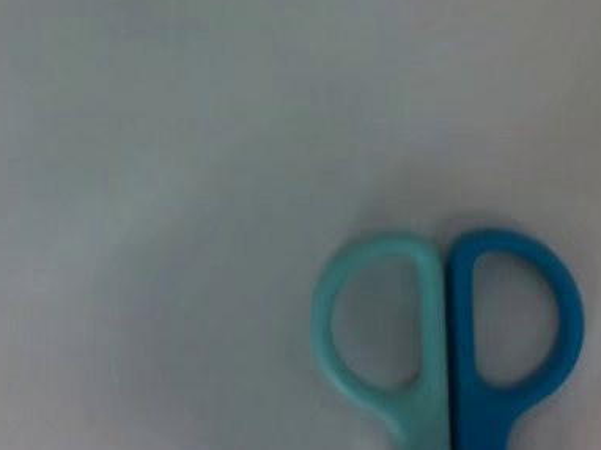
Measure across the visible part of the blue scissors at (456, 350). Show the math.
Actual size ≈ 5.1 cm
Edge pixels: (315, 350), (579, 350)
Size in the image = 579 - 315 = 264 px
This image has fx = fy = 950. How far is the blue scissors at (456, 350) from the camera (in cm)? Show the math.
Depth = focal length × actual size / size in the image = 950 × 5.1 / 264 = 18.4 cm
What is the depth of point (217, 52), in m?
0.195
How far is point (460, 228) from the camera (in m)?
0.191
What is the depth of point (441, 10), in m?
0.195
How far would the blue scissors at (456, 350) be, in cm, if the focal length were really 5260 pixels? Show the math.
Depth = focal length × actual size / size in the image = 5260 × 5.1 / 264 = 101.6 cm
